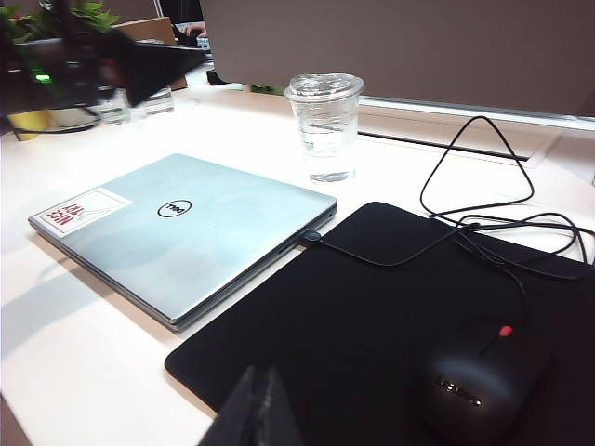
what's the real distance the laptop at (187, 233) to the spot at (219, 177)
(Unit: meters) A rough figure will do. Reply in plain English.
Measured point to point, the laptop at (187, 233) and the spot at (219, 177) are 0.14 metres apart.
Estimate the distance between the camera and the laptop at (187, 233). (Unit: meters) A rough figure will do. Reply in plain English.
The laptop at (187, 233) appears at a camera distance of 0.44 metres.
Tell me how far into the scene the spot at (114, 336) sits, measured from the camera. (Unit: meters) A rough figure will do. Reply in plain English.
The picture puts the spot at (114, 336) at a depth of 0.35 metres.
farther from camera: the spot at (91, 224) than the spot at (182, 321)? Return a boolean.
true
